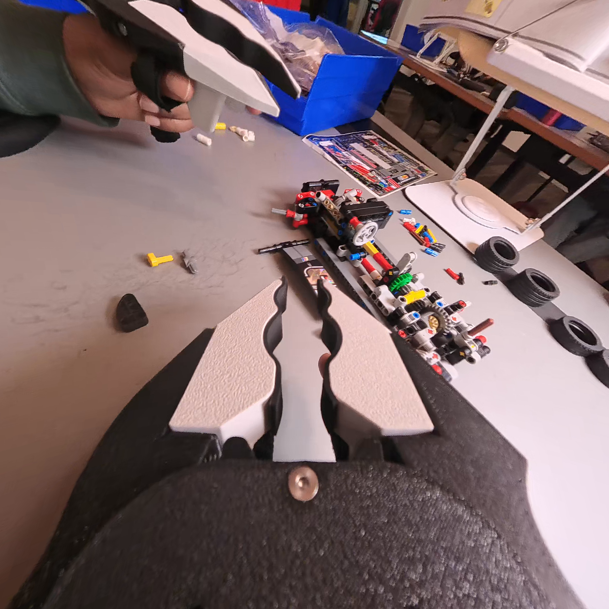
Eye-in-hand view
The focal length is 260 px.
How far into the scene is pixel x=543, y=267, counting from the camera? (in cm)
36.1 cm
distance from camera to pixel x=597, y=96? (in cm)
23.8 cm
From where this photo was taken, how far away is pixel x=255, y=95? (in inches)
6.8 in
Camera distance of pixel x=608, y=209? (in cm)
110.2 cm
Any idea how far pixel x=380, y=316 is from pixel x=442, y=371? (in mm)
61 mm
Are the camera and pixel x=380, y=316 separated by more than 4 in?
yes
